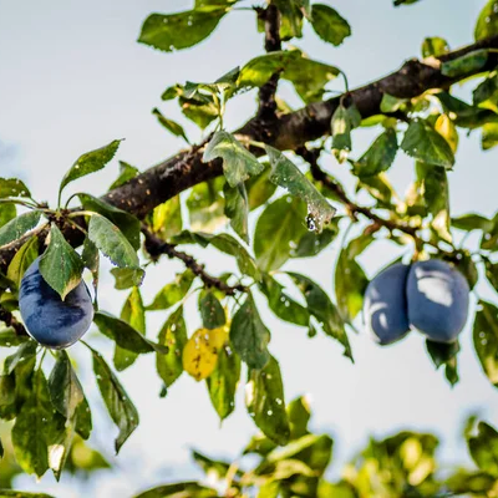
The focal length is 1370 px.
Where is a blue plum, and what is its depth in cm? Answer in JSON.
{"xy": [54, 310], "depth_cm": 60.1}
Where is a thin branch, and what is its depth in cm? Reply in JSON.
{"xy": [345, 197], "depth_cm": 80.9}
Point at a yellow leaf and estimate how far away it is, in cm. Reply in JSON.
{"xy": [203, 351], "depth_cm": 76.8}
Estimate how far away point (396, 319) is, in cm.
79.7
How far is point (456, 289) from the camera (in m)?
0.78
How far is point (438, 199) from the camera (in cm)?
78.1
